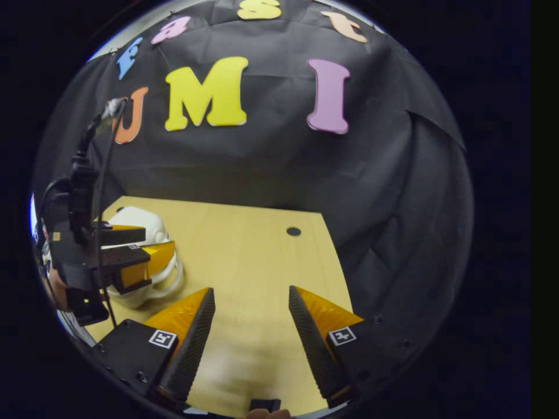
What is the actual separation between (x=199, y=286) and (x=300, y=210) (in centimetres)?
54.9

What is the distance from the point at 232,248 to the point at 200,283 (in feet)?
0.564

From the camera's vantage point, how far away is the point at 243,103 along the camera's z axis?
604 millimetres

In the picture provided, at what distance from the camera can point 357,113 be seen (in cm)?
61.8

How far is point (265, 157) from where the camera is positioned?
71.2 centimetres

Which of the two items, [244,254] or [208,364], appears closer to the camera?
[208,364]

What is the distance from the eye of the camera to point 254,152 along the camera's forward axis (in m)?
0.702

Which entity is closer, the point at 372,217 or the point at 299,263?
the point at 299,263

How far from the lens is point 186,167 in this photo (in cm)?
73.3

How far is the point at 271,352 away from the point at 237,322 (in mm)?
114

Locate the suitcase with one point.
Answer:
[140, 220]

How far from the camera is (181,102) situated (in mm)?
584

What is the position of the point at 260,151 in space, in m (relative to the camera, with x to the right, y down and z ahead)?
(-0.064, -0.254, 0.698)

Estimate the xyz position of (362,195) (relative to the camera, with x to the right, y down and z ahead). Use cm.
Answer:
(36.7, -7.5, 78.9)

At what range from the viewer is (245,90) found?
576mm

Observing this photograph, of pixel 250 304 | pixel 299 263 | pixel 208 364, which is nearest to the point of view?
pixel 208 364

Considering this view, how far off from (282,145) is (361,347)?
714mm

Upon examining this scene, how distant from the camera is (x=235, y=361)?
0.253 metres
